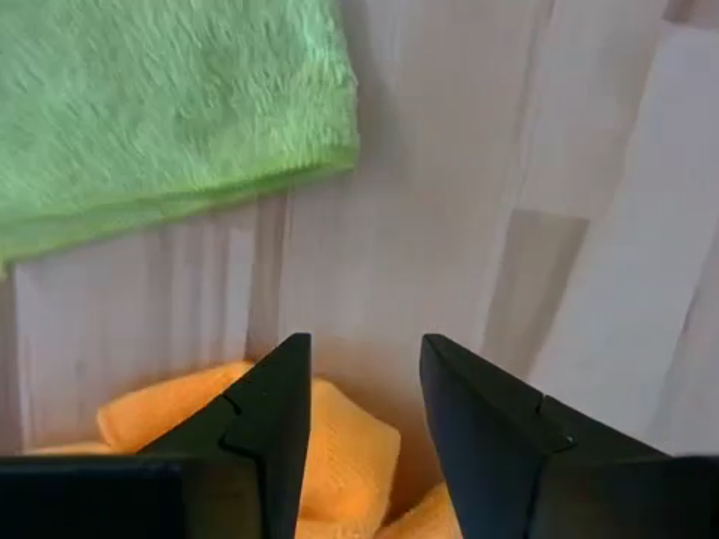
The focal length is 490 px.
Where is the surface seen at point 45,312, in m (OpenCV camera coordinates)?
(-0.119, 0.016, 0.176)

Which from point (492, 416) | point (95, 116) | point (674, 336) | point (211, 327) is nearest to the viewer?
point (492, 416)

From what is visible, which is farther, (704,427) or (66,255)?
(704,427)

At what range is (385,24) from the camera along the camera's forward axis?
163mm

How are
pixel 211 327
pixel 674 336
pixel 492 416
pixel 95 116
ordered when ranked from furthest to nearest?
1. pixel 674 336
2. pixel 211 327
3. pixel 95 116
4. pixel 492 416

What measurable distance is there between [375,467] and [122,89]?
0.490ft

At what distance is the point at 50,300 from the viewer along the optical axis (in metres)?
0.175

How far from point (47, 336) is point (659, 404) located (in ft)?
0.827

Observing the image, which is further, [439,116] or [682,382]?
[682,382]

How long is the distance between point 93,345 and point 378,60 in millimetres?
149

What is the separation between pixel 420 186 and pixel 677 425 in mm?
156

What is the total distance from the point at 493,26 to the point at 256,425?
6.17 inches

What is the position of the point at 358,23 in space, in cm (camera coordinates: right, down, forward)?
(-0.1, -8.2, 16.2)

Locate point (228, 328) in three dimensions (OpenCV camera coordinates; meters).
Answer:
(-0.051, 0.023, 0.185)

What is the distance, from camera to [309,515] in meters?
0.140

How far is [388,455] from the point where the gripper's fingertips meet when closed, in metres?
0.062

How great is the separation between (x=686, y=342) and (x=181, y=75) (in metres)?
0.221

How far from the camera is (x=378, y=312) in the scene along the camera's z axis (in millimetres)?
189

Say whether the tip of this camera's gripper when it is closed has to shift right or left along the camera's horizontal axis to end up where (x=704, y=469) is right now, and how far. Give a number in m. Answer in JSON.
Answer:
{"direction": "right", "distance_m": 0.024}

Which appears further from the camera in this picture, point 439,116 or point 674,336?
point 674,336

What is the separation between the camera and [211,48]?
15.9 cm

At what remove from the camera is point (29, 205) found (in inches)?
6.51

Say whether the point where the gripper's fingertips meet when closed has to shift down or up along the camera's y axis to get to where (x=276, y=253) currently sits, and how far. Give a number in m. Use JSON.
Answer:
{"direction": "up", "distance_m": 0.026}

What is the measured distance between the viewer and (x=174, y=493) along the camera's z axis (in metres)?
0.034

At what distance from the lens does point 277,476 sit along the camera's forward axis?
6.6 cm

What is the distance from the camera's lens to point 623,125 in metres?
0.180

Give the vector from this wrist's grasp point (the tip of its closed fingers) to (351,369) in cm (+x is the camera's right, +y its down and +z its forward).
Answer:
(-0.7, 2.0, 8.4)
